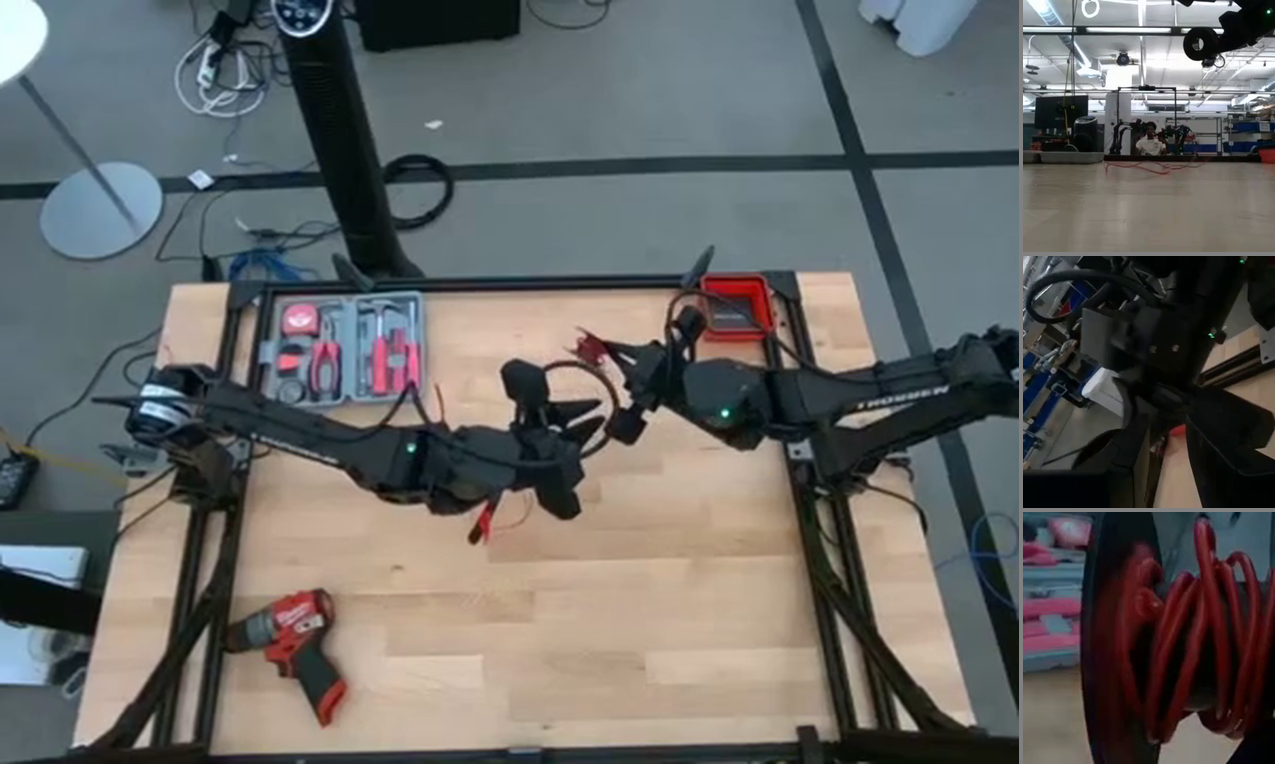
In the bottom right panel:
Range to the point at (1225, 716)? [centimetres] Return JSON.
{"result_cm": 10.8}
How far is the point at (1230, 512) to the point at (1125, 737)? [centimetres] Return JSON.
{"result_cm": 336.7}
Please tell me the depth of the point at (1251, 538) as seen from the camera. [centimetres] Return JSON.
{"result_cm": 304.7}
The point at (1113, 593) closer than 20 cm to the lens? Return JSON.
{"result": true}
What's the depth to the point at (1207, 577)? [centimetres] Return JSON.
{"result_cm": 10.8}
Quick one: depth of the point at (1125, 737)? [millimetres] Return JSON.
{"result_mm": 112}
